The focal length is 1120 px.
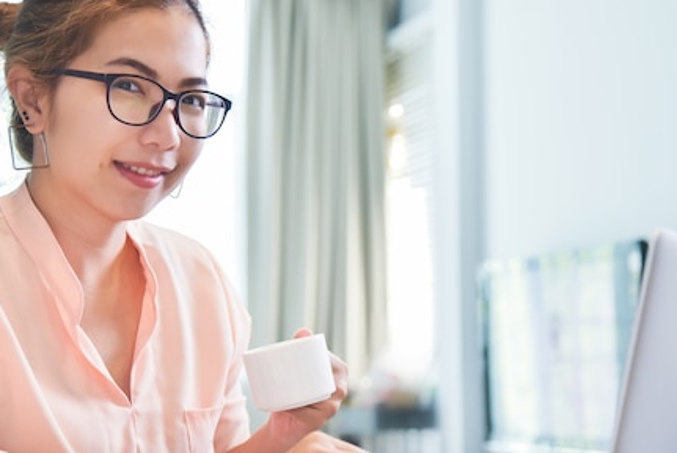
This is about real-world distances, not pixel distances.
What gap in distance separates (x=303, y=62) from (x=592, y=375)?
2.59m

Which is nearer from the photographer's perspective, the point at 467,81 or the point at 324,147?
the point at 467,81

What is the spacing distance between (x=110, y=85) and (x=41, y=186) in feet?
0.62

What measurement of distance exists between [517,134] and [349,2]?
1756 mm

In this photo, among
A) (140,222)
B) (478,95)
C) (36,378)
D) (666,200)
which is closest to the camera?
(36,378)

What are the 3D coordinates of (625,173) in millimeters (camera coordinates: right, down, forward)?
(798, -146, 3173)

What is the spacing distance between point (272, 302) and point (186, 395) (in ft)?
11.7

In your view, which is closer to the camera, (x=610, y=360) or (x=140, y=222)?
(x=140, y=222)

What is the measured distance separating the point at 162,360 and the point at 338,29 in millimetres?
4048

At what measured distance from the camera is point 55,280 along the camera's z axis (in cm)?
135

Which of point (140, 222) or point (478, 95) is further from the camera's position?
point (478, 95)

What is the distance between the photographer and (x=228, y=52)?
524 cm

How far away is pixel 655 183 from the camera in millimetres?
3023

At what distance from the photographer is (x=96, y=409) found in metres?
1.33

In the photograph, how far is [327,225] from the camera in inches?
204

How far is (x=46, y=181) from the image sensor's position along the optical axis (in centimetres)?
143

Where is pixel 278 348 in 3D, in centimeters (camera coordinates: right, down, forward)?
(-6, 12, 114)

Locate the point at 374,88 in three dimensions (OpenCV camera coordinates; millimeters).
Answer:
(168, -644, 5311)

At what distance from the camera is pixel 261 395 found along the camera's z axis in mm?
1169

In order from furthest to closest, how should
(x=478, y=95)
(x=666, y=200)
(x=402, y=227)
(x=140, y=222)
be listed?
1. (x=402, y=227)
2. (x=478, y=95)
3. (x=666, y=200)
4. (x=140, y=222)

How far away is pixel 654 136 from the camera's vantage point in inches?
119

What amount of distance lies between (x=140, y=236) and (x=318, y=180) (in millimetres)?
3691

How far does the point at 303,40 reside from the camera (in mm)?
5304
